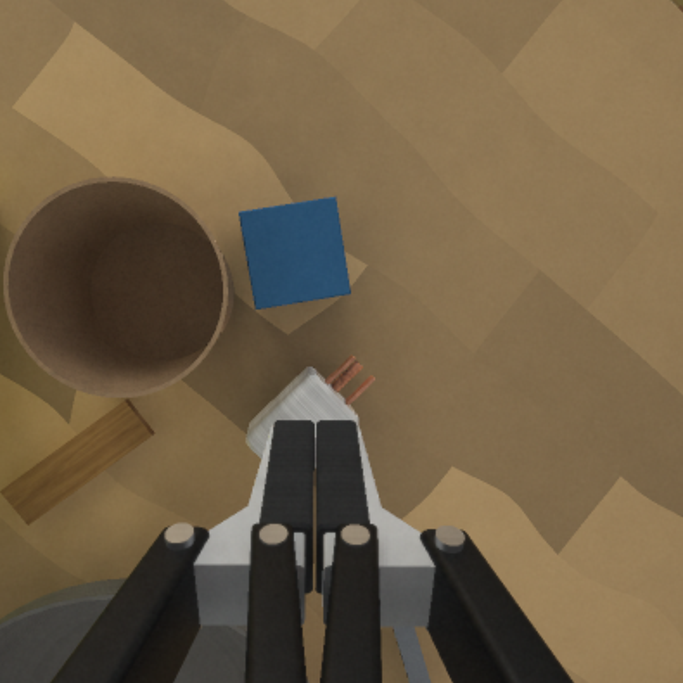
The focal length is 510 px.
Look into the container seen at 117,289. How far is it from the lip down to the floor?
6.1 centimeters.

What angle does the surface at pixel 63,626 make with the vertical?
57°.

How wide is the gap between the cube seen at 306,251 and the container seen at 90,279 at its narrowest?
0.8 centimeters.

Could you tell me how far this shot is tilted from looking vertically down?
8°.

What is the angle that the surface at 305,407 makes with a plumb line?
89°.

